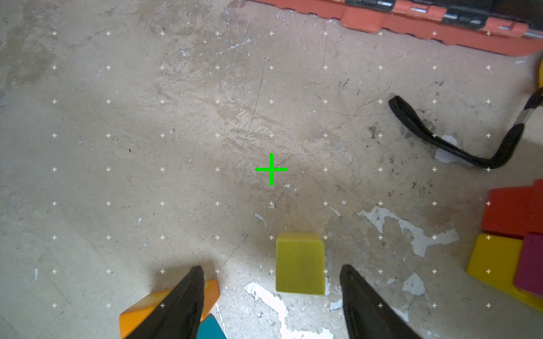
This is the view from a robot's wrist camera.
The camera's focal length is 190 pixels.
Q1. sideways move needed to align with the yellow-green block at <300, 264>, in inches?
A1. 0.8 inches to the right

